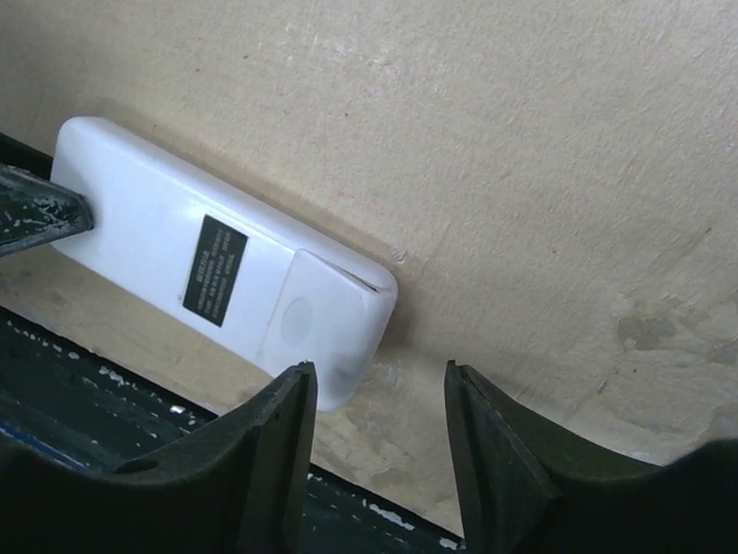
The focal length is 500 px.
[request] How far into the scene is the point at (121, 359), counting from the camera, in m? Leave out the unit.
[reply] 0.226
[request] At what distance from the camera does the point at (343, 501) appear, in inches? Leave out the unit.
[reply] 7.9
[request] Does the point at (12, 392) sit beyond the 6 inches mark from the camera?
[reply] Yes
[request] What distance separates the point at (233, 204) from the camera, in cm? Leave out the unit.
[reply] 16.5
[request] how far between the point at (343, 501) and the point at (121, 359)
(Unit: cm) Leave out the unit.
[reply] 11.6
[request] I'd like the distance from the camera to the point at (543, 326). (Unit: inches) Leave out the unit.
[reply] 6.2
